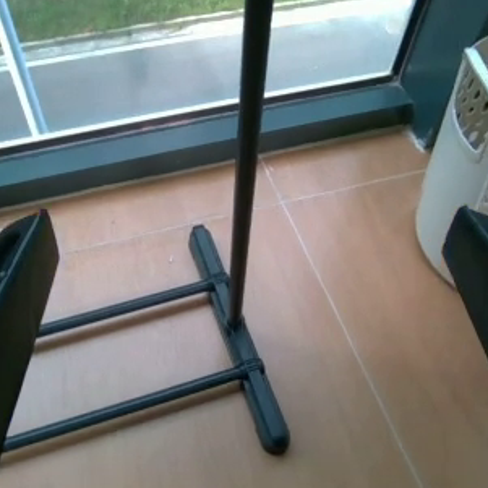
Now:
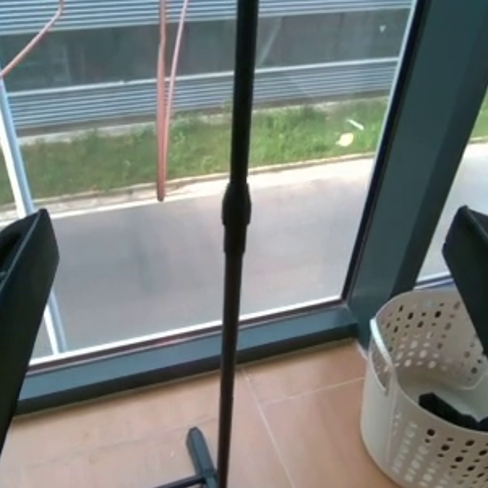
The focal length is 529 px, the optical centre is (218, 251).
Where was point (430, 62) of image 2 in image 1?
out of view
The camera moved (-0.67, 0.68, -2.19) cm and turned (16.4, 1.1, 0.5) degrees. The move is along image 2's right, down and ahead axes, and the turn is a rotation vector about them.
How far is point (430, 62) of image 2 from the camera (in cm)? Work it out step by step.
Same point in image 1: out of view, so can't triangulate
Depth: about 84.7 cm
